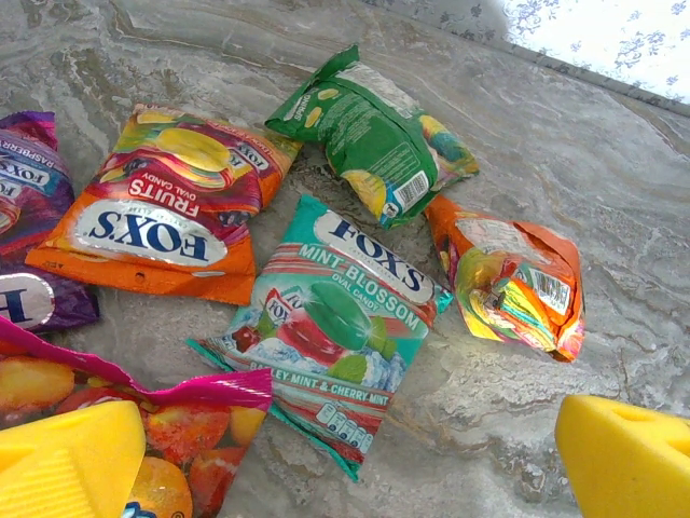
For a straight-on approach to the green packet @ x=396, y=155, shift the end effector 3.6 centimeters to the right and 1.0 centimeters up.
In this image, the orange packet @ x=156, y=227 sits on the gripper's left.
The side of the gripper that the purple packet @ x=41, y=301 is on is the left.
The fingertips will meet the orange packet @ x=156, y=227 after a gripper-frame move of 12.0 centimeters to the left, 2.2 centimeters down and 17.9 centimeters forward.
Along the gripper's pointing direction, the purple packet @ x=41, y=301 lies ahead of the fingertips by 14.8 centimeters.
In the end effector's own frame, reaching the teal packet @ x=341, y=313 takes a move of 0.4 centimeters to the left, 7.0 centimeters down and 15.3 centimeters forward.
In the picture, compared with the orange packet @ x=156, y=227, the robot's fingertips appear lower.
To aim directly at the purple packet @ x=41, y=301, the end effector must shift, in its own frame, down.
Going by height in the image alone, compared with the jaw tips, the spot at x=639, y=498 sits lower.
